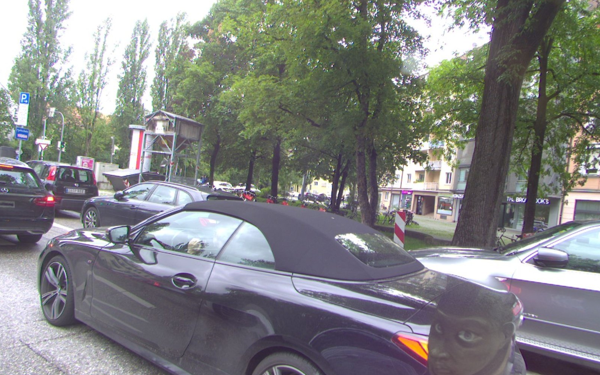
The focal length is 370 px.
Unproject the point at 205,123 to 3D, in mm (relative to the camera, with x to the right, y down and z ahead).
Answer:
(-5637, -3695, 22892)

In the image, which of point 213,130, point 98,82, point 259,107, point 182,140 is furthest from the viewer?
point 98,82

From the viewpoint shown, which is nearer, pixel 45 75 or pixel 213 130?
pixel 213 130

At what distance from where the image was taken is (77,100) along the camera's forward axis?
53.6m

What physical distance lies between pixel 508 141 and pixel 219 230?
28.9 ft

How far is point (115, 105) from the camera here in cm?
6533

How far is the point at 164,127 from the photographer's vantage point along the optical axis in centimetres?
1922

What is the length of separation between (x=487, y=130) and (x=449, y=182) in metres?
37.6

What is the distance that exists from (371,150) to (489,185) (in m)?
5.68

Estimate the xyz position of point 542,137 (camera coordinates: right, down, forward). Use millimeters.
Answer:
(10284, -2030, 15320)

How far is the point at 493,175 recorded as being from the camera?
9.22 metres

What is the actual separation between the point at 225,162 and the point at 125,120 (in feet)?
124

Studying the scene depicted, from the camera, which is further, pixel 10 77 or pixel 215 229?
pixel 10 77

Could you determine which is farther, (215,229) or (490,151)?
(490,151)

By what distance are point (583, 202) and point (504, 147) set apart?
82.9 feet

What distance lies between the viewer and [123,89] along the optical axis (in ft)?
207

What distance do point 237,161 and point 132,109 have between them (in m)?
40.1

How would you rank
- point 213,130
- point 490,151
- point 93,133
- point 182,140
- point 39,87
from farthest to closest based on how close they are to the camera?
point 93,133 → point 39,87 → point 213,130 → point 182,140 → point 490,151

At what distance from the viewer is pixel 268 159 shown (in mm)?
31779

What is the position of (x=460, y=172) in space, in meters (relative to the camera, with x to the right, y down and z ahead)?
(17.99, -1.58, 40.78)

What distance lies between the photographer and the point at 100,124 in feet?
214

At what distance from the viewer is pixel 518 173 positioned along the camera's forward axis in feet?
67.6

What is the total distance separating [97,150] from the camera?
216 feet
